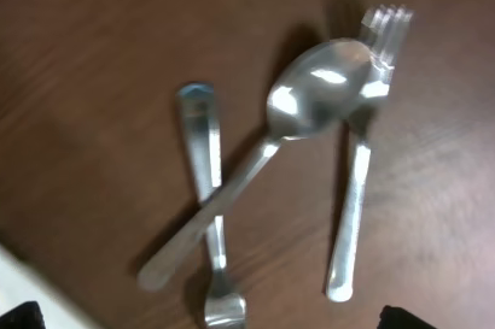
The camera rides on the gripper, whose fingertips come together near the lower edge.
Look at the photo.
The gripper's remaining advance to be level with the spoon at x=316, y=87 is 14.7 cm.
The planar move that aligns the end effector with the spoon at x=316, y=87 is 5.8 cm right and 2.8 cm up.
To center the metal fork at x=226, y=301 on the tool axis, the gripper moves 1.0 cm right and 11.0 cm down.
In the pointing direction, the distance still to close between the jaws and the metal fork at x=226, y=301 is 13.1 cm.
